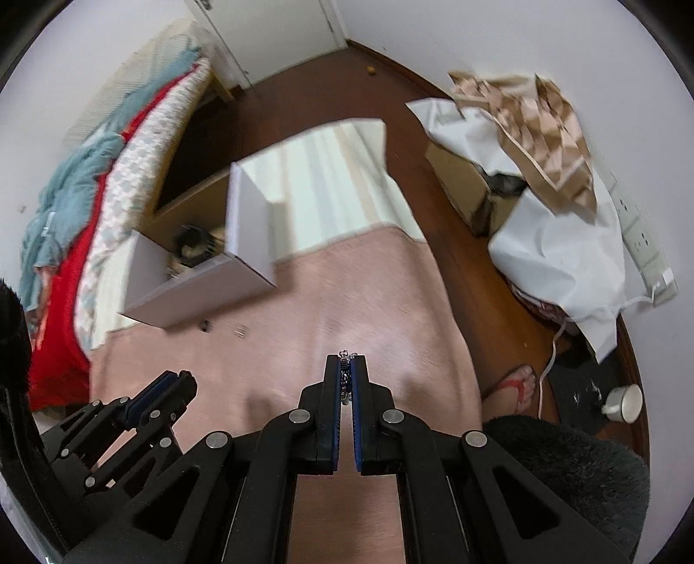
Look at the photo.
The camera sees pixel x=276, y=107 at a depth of one hundred twenty-six centimetres.
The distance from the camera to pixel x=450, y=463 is six centimetres.
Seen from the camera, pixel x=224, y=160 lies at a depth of one hundred eighteen centimetres.
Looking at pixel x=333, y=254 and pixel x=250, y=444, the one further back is pixel x=333, y=254.
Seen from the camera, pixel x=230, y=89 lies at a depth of one hundred fifty-seven centimetres.
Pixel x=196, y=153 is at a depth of one hundred thirty-three centimetres.
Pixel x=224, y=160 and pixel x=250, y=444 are one hundred forty-seven centimetres apart.
